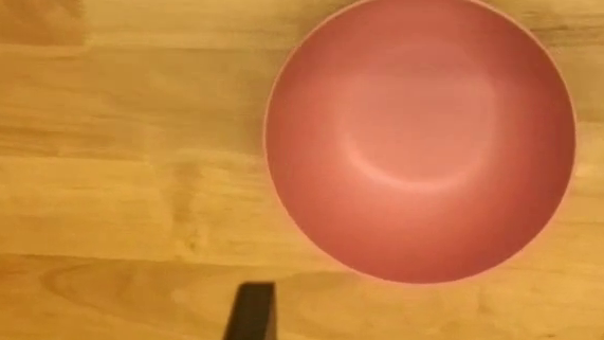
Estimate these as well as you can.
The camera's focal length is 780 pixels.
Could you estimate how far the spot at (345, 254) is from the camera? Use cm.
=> 47.6 cm.
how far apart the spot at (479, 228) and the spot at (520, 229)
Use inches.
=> 1.2 in.
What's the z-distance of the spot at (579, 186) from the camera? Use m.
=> 0.487 m.
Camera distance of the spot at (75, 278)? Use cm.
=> 58.7 cm.
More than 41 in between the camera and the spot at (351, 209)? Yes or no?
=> No.
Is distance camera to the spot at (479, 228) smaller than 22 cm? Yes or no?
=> No.
